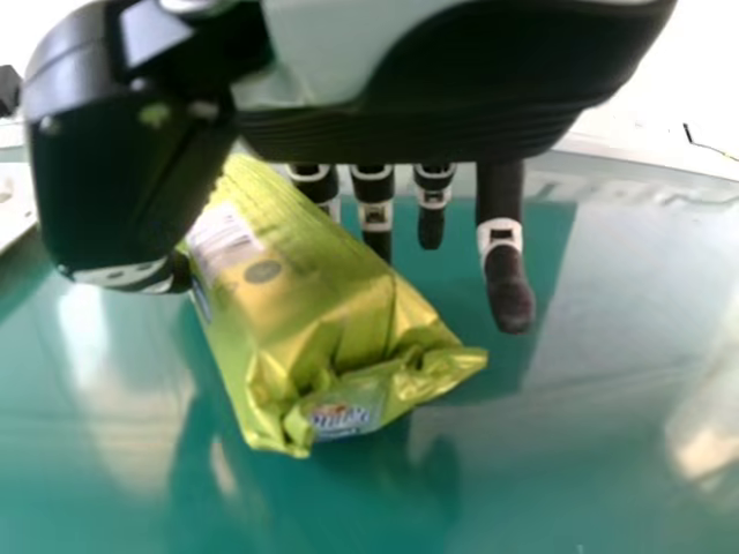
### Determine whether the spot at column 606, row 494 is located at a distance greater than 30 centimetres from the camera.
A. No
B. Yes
A. No

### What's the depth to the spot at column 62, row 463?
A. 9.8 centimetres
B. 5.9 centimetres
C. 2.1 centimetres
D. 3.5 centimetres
A. 9.8 centimetres

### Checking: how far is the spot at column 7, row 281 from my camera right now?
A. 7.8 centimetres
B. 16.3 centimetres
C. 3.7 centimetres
B. 16.3 centimetres

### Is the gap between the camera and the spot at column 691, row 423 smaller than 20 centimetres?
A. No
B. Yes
B. Yes

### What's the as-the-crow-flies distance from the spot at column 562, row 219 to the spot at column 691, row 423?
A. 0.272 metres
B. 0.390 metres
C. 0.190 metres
C. 0.190 metres

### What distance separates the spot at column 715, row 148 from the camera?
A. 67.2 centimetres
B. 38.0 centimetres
A. 67.2 centimetres

